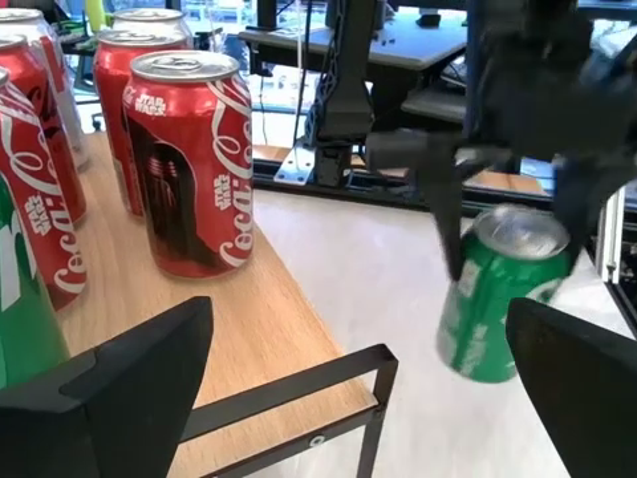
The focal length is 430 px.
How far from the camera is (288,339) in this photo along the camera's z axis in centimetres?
22.7

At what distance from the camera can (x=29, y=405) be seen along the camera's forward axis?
0.06 meters

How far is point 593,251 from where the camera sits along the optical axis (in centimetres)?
58.2

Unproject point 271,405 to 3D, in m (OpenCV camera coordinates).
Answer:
(-0.018, 0.062, 0.160)

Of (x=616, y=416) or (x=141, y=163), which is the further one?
(x=141, y=163)

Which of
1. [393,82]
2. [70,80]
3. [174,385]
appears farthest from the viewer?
[393,82]

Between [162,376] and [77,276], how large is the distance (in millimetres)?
183

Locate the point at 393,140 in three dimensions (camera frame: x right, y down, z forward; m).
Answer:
(0.042, -0.056, 0.246)

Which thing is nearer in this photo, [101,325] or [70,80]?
[101,325]

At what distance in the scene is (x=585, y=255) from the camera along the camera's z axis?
0.58m

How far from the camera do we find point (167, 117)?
19.8cm

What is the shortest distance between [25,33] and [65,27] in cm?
216.3

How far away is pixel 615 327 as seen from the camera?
0.47 m

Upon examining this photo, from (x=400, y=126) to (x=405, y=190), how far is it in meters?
0.34

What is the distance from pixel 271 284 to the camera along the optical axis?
26.5 cm

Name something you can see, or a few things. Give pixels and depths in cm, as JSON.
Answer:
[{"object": "green canned beverage", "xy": [498, 304], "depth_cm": 28.0}]

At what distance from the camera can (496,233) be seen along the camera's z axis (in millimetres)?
273

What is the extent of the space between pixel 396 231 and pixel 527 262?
0.34m
